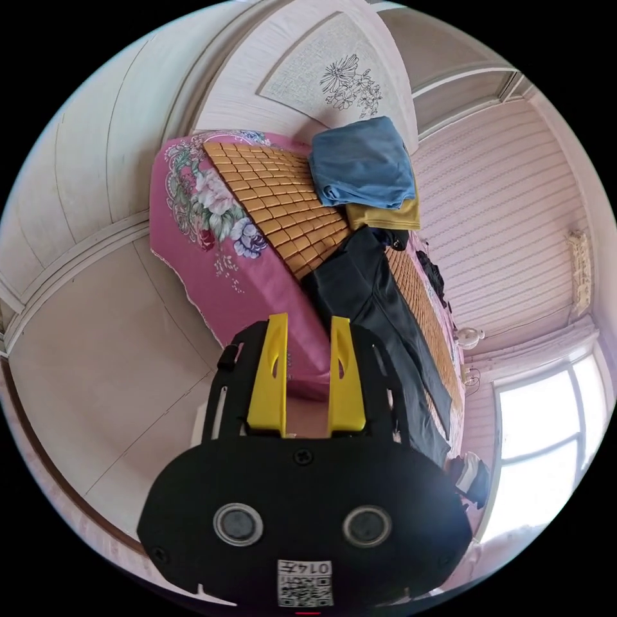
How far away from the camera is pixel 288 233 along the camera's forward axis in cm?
33.2

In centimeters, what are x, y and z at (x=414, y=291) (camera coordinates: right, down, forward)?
(52.3, -11.6, 82.7)

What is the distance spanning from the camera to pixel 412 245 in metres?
1.31

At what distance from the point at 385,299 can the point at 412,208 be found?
343 mm

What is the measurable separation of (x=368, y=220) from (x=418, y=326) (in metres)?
0.46

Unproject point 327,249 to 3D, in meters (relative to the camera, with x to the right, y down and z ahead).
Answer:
(0.039, -0.154, 0.409)

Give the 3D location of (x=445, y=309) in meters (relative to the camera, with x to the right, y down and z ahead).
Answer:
(1.430, -0.054, 1.622)

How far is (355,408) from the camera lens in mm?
66

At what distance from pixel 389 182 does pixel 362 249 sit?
0.22m

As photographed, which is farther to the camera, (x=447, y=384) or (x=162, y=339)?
(x=447, y=384)

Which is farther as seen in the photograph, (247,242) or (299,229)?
(299,229)

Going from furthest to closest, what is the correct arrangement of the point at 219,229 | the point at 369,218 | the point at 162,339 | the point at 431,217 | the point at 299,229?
the point at 431,217, the point at 162,339, the point at 369,218, the point at 299,229, the point at 219,229

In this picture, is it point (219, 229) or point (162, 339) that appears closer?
point (219, 229)

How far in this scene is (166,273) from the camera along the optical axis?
26.10 inches

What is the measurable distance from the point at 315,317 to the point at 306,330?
2.8 centimetres

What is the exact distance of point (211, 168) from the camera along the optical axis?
26.2cm

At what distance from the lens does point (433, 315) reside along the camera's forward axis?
1066mm

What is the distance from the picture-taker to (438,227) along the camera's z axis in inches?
69.64

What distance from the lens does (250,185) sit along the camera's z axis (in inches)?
12.11

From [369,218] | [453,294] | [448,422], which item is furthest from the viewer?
[453,294]

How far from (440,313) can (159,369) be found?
1869 millimetres

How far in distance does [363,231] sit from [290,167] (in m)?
0.30

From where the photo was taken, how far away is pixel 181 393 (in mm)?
581
